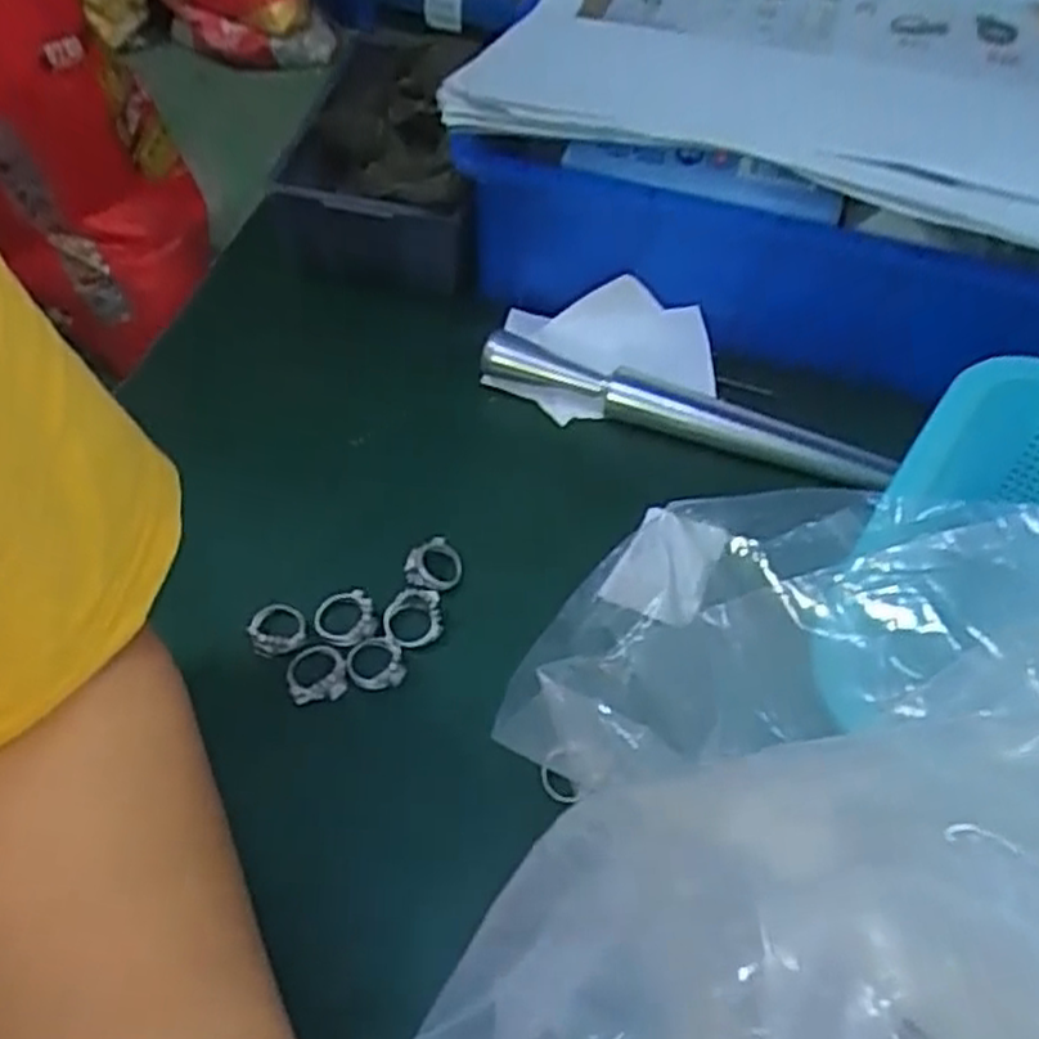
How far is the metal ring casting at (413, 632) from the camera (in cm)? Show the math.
Edges: (412, 587), (412, 650)
Actual size ≈ 2.5 cm
Size in the image = 650 - 587 = 63 px
Focal length ≈ 950 px
Depth = focal length · actual size / size in the image = 950 · 2.5 / 63 = 37.7 cm
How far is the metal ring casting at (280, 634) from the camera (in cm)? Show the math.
Edges: (246, 631), (307, 631)
Actual size ≈ 2.4 cm
Size in the image = 307 - 246 = 61 px
Depth = focal length · actual size / size in the image = 950 · 2.4 / 61 = 37.4 cm
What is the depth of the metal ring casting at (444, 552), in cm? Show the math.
Edges: (403, 566), (462, 566)
Actual size ≈ 2.4 cm
Size in the image = 462 - 403 = 59 px
Depth = focal length · actual size / size in the image = 950 · 2.4 / 59 = 38.6 cm
